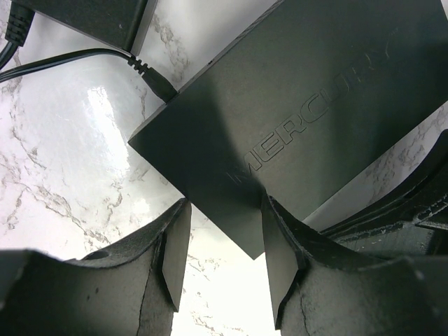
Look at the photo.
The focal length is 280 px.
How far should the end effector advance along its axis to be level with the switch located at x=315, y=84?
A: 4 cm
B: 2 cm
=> A
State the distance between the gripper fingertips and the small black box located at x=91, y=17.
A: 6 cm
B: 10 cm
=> B
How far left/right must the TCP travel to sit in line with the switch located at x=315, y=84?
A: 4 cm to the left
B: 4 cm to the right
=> B
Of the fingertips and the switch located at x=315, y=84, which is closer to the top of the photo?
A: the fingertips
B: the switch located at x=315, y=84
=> B
